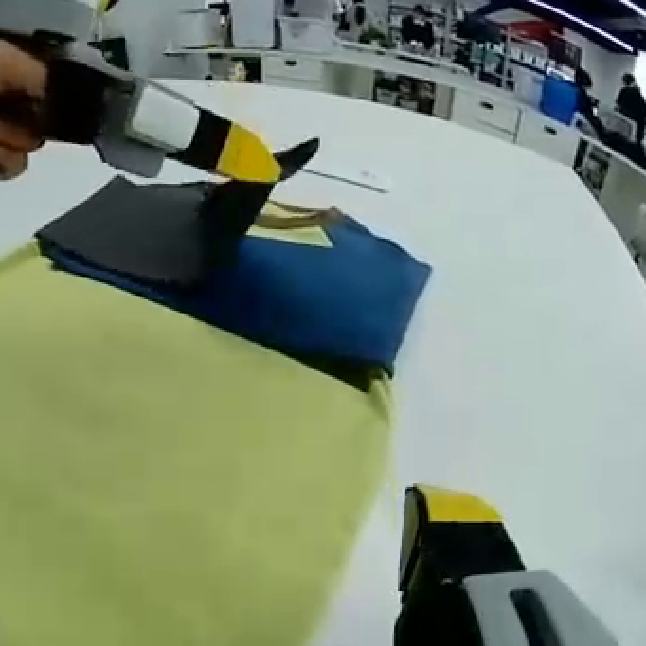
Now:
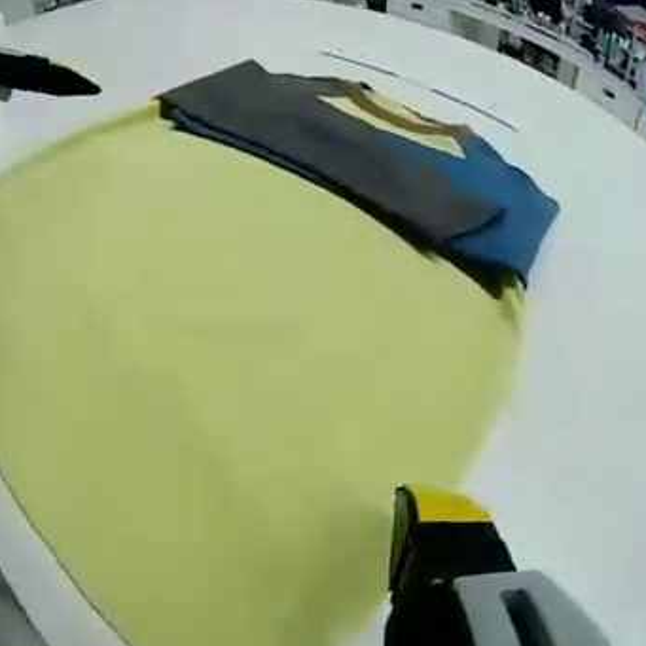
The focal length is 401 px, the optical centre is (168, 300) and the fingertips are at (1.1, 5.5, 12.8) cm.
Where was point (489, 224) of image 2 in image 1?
[355, 317]
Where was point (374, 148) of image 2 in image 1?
[241, 259]
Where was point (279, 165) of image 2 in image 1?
[151, 298]
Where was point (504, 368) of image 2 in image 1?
[375, 459]
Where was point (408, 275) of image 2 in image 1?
[278, 390]
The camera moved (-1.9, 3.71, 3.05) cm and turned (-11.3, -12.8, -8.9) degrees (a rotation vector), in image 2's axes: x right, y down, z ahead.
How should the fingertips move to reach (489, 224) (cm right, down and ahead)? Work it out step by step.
Same point in image 1: (355, 317)
Lens distortion: too large to triangulate
Depth by eye ≈ 19.2 cm
Right of the camera ≈ 20.5 cm
Down from the camera ≈ -4.9 cm
Offset = (right, down, depth) − fingertips = (20.5, -4.9, 19.2) − (1.1, 5.5, 12.8) = (19.4, -10.4, 6.4) cm
If I closed now, would that point be between the fingertips? no
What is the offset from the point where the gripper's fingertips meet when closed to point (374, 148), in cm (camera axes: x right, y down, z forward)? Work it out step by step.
Same point in image 1: (241, 259)
Lens distortion: too large to triangulate
Depth by eye ≈ 26.1 cm
Right of the camera ≈ 15.7 cm
Down from the camera ≈ -11.6 cm
Offset = (right, down, depth) − fingertips = (15.7, -11.6, 26.1) − (1.1, 5.5, 12.8) = (14.6, -17.1, 13.3) cm
If I closed now, would that point be between the fingertips? no
